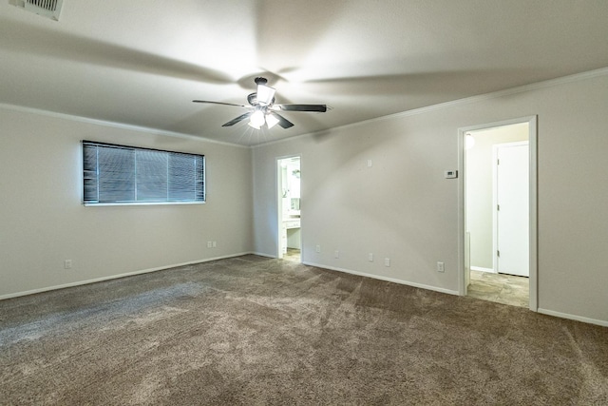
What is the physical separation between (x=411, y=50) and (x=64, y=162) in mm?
4718

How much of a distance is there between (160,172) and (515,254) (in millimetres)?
6182

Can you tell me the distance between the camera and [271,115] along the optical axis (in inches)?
123

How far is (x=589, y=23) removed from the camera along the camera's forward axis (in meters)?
1.95

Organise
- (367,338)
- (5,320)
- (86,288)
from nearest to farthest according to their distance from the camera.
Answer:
(367,338)
(5,320)
(86,288)

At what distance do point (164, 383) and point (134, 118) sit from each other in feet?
12.2

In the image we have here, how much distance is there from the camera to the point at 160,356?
2221mm

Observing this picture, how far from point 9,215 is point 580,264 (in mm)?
6705

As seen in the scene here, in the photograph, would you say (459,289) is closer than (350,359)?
No

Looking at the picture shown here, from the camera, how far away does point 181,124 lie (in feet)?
14.6

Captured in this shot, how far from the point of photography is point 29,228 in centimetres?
371

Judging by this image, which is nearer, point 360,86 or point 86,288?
point 360,86

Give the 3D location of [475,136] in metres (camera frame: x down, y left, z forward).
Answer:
(-1.14, -2.93, 4.69)

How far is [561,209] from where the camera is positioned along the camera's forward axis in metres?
2.88

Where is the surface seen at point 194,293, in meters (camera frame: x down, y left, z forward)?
(1.22, 1.49, 3.72)

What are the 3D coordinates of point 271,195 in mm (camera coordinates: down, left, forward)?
(-164, 707, 5918)

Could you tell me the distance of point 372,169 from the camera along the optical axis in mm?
4316

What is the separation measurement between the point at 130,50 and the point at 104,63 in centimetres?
40

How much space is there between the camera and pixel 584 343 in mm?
2336

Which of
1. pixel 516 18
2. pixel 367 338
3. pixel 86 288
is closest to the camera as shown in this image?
pixel 516 18

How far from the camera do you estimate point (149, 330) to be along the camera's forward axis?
2664 mm

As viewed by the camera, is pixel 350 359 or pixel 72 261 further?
pixel 72 261

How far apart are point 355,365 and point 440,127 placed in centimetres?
309
